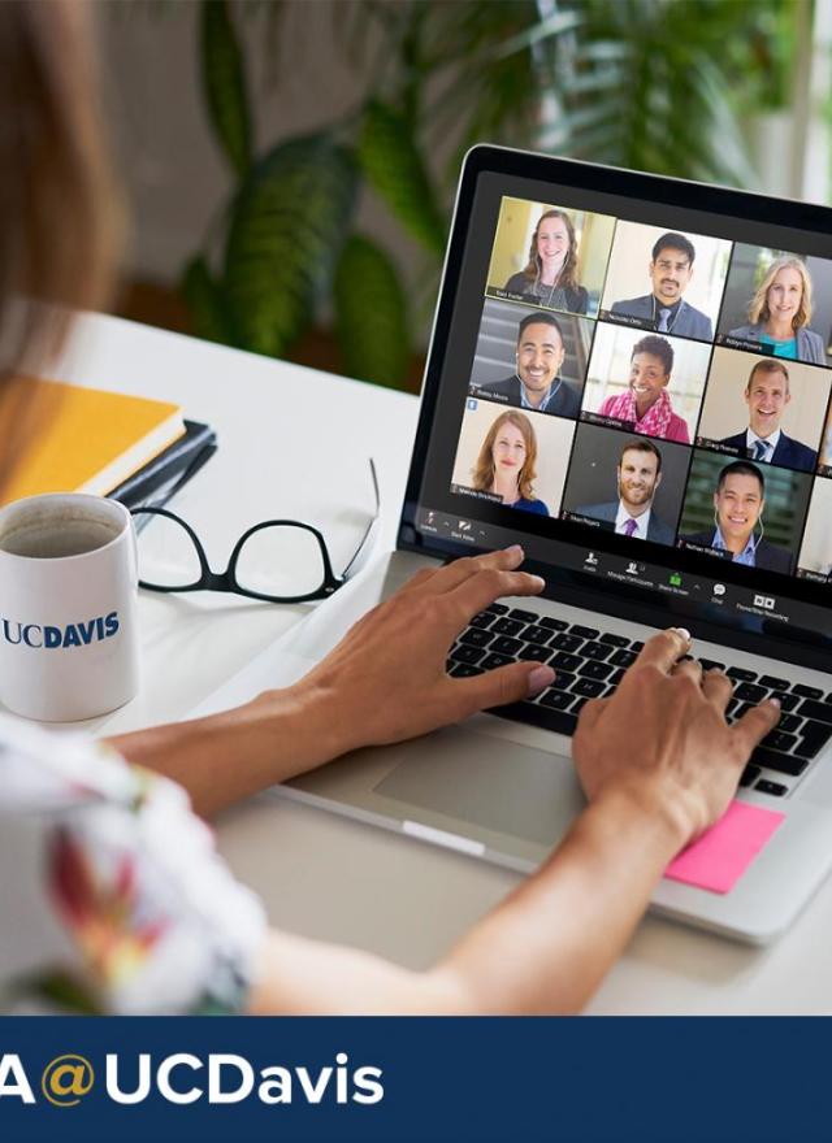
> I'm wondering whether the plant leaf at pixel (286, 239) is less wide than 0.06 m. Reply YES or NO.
NO.
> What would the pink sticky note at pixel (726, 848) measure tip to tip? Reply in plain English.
Lengthwise, the pink sticky note at pixel (726, 848) comes in at around 0.06 m.
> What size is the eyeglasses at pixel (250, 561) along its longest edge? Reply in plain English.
Measured along its longest side, the eyeglasses at pixel (250, 561) is about 0.15 m.
